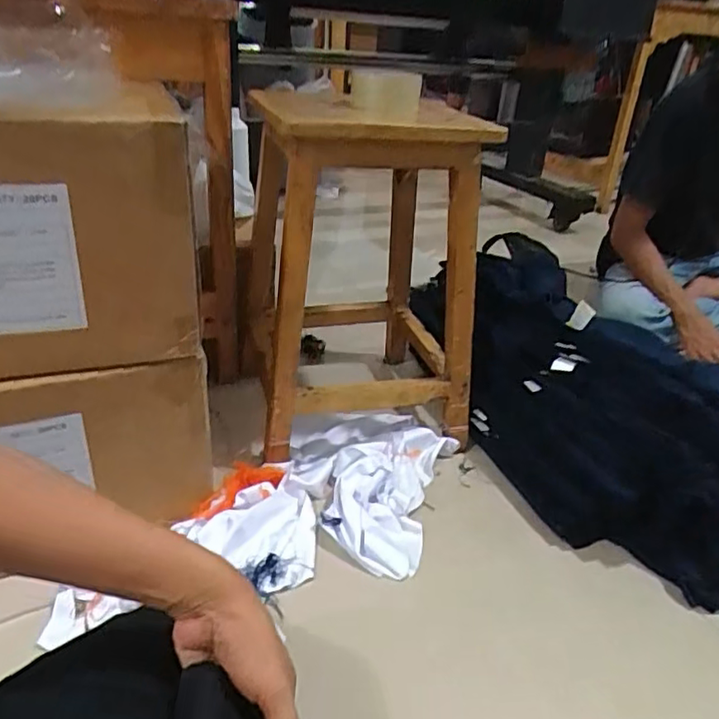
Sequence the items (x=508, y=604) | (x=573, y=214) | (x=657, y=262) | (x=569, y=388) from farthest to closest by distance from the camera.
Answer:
(x=573, y=214) > (x=657, y=262) > (x=569, y=388) > (x=508, y=604)

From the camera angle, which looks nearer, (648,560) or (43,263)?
(43,263)

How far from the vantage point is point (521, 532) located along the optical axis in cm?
85.0

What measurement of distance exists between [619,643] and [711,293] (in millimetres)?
1048

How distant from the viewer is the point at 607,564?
80.2cm

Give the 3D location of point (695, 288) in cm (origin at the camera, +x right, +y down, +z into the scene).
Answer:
(80.8, -17.0, 145.5)

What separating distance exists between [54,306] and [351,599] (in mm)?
466

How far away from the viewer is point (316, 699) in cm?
61.7

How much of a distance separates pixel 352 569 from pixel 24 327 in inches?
18.48

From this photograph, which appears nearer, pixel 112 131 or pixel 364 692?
pixel 112 131

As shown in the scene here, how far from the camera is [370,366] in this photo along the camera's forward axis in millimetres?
1246

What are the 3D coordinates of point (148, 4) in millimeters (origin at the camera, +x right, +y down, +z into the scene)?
(-271, -456, 778)

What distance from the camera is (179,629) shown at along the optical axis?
0.453m

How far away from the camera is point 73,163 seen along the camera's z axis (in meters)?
0.534

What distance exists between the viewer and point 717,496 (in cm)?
74.8

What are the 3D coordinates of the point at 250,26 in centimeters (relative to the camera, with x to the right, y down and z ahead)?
(-30.0, -92.0, 167.2)

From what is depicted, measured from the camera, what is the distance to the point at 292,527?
0.795 metres

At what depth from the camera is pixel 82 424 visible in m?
0.666

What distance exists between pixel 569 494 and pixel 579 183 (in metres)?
1.987

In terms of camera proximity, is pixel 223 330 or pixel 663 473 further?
pixel 223 330

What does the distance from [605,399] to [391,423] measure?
35.2cm

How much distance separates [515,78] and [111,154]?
6.213ft

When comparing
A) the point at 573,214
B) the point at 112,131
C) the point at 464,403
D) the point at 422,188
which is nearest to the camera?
the point at 112,131
